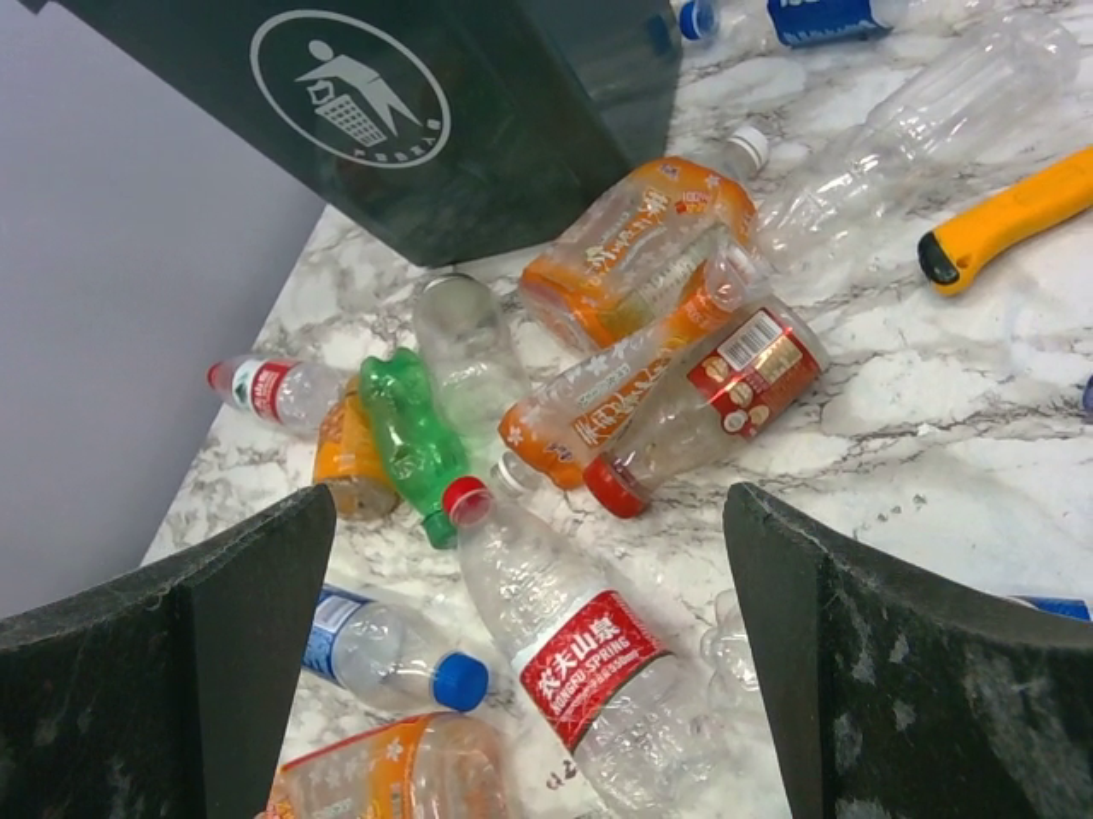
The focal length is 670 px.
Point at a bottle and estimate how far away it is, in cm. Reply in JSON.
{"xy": [608, 686], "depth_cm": 31.4}
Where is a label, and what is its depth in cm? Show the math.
Pixel: (571, 674)
Opposite edges: (540, 707), (637, 621)
Span in pixels = sqrt((637 - 540)**2 + (707 - 621)**2) = 130 px
Physical span ~ 6.5 cm
Depth = focal length * physical span / span in pixels = 670 * 6.5 / 130 = 33.5 cm
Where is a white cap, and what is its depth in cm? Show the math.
Pixel: (748, 137)
Opposite edges: (738, 128), (766, 160)
Span in pixels = sqrt((766 - 738)**2 + (160 - 128)**2) = 43 px
Physical span ~ 2.9 cm
Depth = focal length * physical span / span in pixels = 670 * 2.9 / 43 = 45.2 cm
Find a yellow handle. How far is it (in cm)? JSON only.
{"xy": [1056, 195], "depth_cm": 33.1}
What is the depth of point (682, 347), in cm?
33.8
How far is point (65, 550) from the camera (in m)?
0.704
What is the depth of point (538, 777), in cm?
36.7
